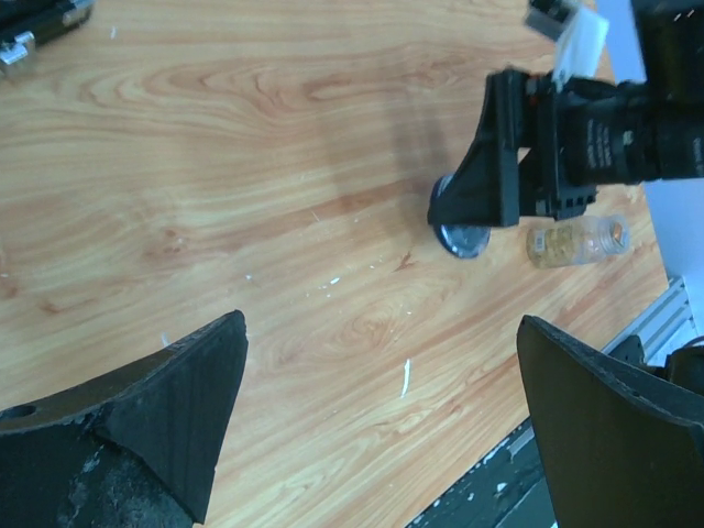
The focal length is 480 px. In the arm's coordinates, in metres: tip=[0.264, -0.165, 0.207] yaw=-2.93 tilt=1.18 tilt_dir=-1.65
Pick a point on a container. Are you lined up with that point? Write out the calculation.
Container: at (580, 241)
Where the gripper would land if lowered vertically: (201, 341)
Gap right in the image: about 0.351 m
Gap up in the image: about 0.113 m
Image right, in the arm's axes = (cos(yaw), sin(yaw)) = (cos(-2.93), sin(-2.93)) = (-0.978, -0.210)
Image up, in the arm's axes = (-sin(yaw), cos(yaw)) = (0.210, -0.978)
Move = gap right * image right + gap up * image up = 0.351 * (-0.978, -0.210) + 0.113 * (0.210, -0.978) = (-0.320, -0.184) m
New position = tip + move = (0.264, -0.165) + (-0.320, -0.184) = (-0.056, -0.349) m
Distance to move = sqrt((-0.320)^2 + (-0.184)^2) = 0.369 m
Lined up (within 0.02 m)? 0.369 >= 0.02, so no
